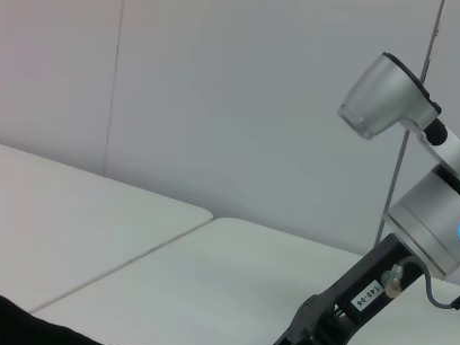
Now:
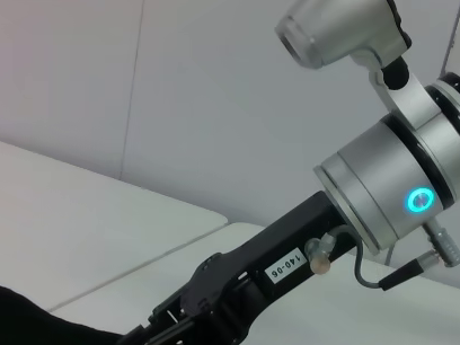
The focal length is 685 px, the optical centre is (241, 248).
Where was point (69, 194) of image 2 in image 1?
[51, 191]
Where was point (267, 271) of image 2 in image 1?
moved
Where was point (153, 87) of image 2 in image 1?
[136, 82]
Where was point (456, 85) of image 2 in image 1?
moved
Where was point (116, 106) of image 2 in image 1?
[98, 101]
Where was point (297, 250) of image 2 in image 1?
moved
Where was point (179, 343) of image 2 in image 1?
moved
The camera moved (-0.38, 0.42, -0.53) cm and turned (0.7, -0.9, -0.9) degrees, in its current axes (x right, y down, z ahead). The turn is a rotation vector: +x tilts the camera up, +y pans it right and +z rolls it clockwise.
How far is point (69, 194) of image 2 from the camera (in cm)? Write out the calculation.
Match in image 1: (51, 191)
Lens distortion: small
Without the rotation = (51, 191) rotated by (-0.7, 0.9, 0.9) degrees = (64, 197)
Parallax in x = 64 - 69 = -5 px, too small to triangulate
Depth ≈ 84.5 cm
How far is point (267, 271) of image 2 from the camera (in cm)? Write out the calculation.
Match in image 1: it moved, so can't triangulate
Depth ≈ 41.8 cm
